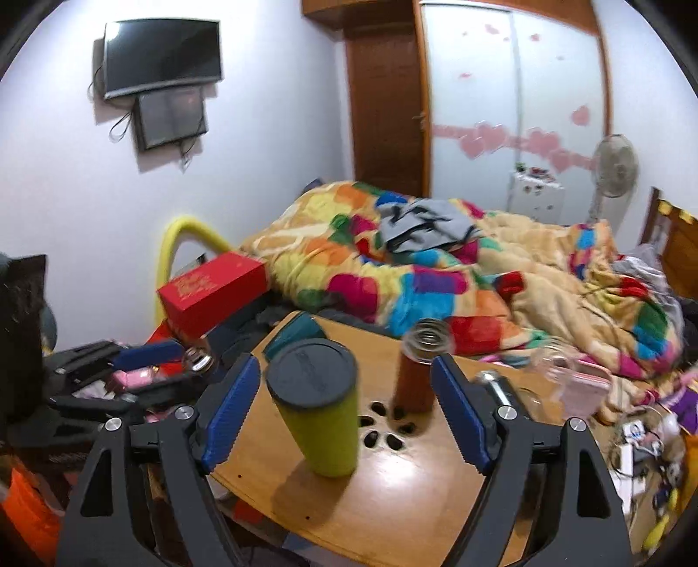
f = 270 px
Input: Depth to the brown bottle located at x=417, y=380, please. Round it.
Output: 0.29 m
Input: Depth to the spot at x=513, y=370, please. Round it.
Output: 0.36 m
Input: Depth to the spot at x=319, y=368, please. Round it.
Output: 0.18 m
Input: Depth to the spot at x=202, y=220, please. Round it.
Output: 1.36 m
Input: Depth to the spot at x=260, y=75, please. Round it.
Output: 1.38 m
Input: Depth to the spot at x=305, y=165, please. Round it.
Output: 2.18 m
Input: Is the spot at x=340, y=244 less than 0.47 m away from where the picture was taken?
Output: Nope
